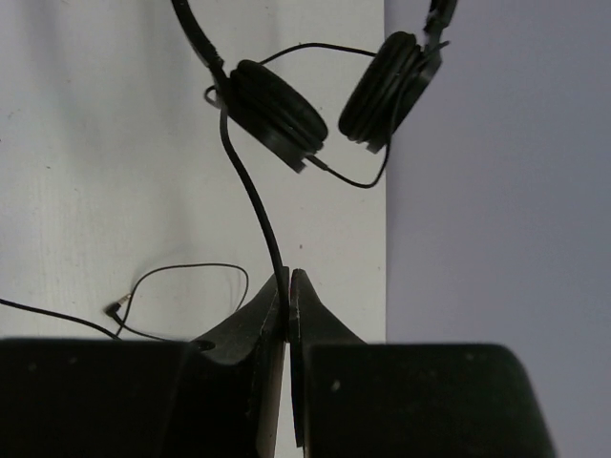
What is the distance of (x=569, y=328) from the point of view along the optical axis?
0.511m

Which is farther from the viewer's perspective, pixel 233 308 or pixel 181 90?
pixel 233 308

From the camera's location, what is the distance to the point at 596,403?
0.498 m

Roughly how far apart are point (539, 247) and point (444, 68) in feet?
1.029

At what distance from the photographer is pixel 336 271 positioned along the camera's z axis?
60.9cm

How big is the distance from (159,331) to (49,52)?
0.939 ft

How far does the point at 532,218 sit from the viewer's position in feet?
1.735

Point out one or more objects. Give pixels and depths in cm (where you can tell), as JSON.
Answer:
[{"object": "thin black cord", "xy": [253, 196]}, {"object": "ear cups", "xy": [277, 110], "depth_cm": 20.5}]

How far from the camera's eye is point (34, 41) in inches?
12.36

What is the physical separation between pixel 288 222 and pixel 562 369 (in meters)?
0.439

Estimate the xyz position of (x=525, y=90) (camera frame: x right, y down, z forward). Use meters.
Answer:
(0.307, -0.202, 0.516)

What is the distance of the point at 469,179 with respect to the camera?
23.10 inches

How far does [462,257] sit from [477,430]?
0.625 metres

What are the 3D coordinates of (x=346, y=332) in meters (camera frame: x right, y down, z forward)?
(0.009, 0.023, 0.087)

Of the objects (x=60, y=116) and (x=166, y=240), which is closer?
(x=60, y=116)

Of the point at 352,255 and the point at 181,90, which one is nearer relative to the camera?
the point at 181,90

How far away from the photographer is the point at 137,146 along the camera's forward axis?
37.9 centimetres

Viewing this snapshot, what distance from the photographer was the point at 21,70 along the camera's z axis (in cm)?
30.9
